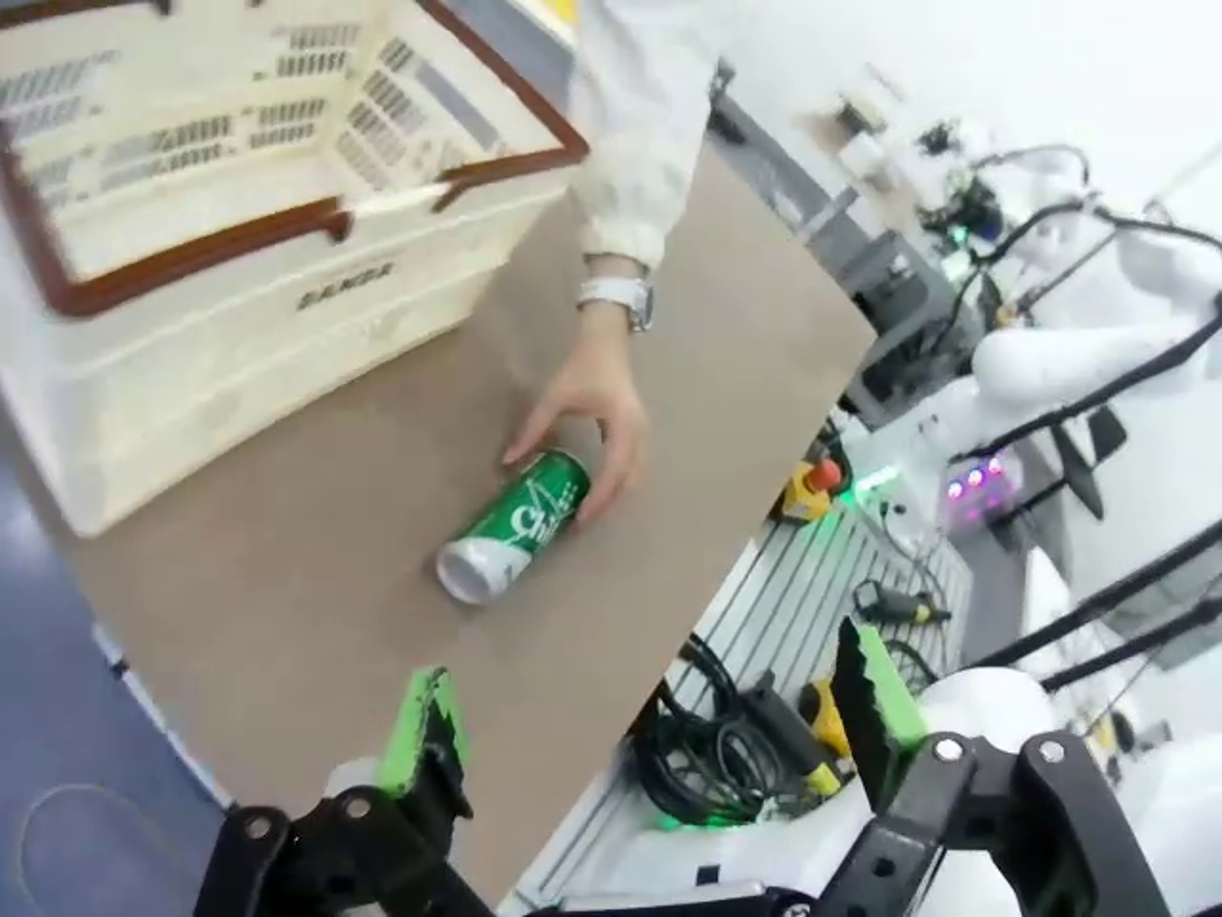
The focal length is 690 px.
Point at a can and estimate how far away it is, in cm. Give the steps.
Position in the image: (489, 554)
Edge pixels: (491, 505), (537, 551)
Span in the image = √((537 − 491)² + (551 − 505)²) = 65 px
True span ≈ 4.5 cm
Distance = focal length × true span / span in the image = 690 × 4.5 / 65 = 47.8 cm
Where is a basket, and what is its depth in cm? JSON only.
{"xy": [264, 195], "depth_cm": 52.4}
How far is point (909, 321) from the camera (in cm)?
260.1
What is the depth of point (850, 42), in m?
3.52
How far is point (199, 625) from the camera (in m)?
0.35
